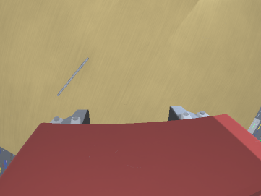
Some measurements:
Need to align with the driver bit at (72,76): what's my horizontal and vertical correction, in cm? Return JSON. Positive means right and down.
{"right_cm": -7.2, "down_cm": -1.3}
Compute the distance along the gripper's forward axis from the finger tips to the driver bit at (72,76). Report lengths in cm. Return JSON.
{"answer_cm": 9.1}
